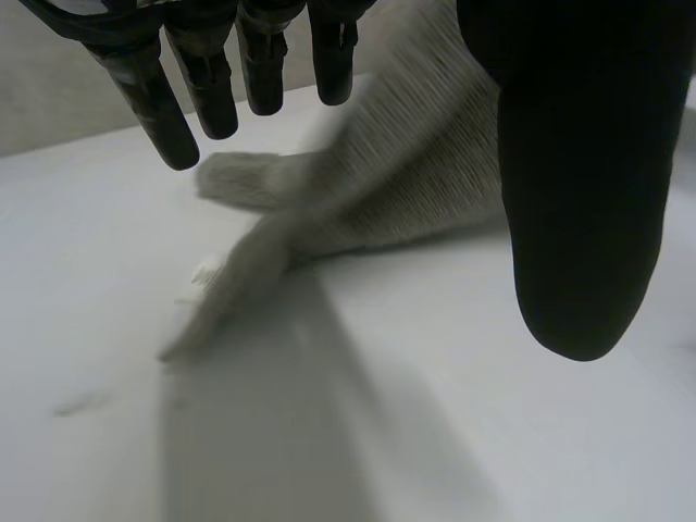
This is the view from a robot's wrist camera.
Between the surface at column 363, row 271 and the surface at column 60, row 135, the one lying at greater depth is the surface at column 60, row 135.
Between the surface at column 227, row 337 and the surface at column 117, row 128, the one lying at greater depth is the surface at column 117, row 128.
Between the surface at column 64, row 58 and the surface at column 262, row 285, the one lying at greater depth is the surface at column 64, row 58.
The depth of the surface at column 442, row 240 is 18.2 in.
